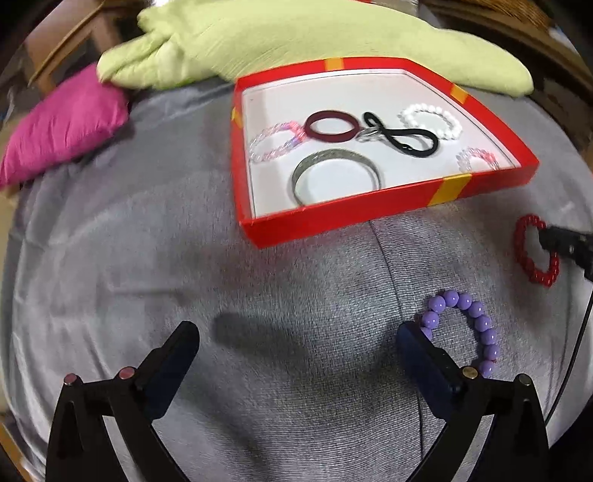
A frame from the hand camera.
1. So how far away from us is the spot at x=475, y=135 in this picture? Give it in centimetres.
Around 17.3 cm.
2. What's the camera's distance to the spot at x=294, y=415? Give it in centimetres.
Around 8.9 cm.
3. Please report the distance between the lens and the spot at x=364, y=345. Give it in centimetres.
Around 10.3 cm.
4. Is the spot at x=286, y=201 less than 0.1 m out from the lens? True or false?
False.
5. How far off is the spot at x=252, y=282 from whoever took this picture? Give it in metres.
Around 0.130 m.
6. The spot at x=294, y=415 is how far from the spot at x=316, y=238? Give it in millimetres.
Around 100 mm.
